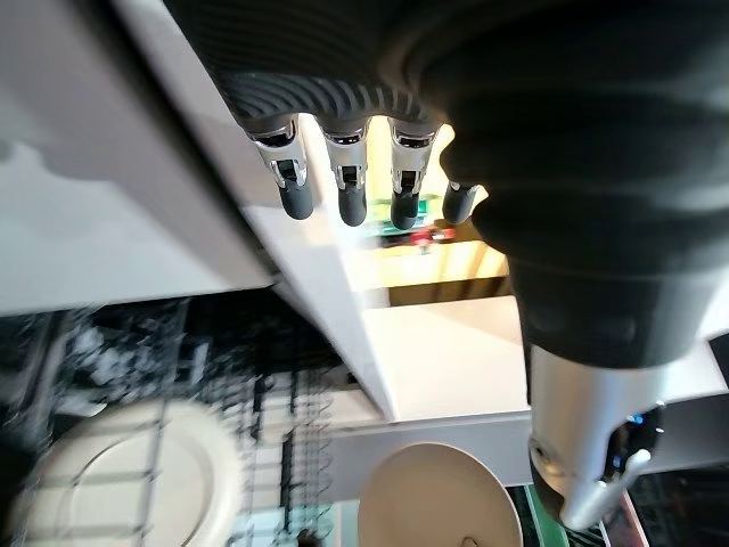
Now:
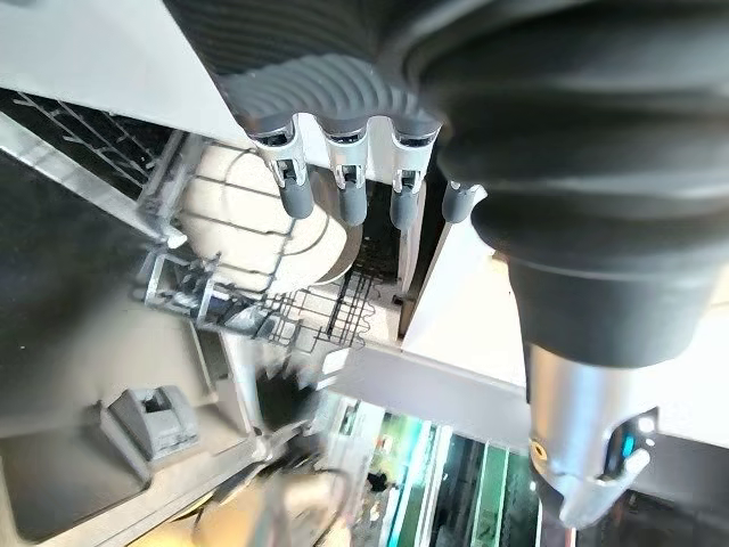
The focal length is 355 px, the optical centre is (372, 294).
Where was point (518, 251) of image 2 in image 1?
on the gripper
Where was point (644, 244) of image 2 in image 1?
on the gripper
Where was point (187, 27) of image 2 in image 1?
on the gripper
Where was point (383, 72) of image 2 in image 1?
on the gripper
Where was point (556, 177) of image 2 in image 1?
on the gripper
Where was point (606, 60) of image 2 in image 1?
on the gripper
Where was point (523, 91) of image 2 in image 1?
on the gripper
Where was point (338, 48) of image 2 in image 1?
on the gripper
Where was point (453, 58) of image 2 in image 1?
on the gripper
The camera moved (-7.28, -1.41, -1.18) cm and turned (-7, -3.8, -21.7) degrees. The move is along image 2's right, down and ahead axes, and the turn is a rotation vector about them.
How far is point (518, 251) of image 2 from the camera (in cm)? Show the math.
Match in image 1: it moves with the camera, so can't triangulate
Depth ≈ 6.2 cm
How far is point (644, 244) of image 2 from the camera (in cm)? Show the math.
Match in image 1: it moves with the camera, so can't triangulate
Depth ≈ 5.0 cm
